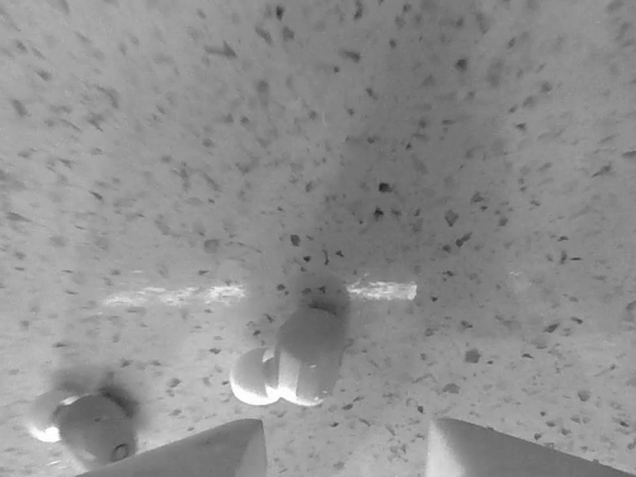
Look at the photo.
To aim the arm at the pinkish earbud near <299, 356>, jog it nine millimetres to the left and twelve millimetres up.
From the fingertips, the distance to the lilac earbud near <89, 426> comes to sixty-four millimetres.
